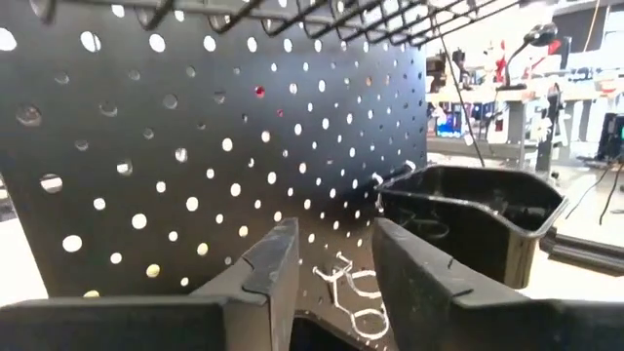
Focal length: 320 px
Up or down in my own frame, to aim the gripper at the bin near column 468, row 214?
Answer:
Move down.
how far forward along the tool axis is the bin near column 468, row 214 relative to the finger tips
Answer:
The bin near column 468, row 214 is 8 centimeters ahead.
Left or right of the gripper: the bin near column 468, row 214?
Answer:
Right, that's it.
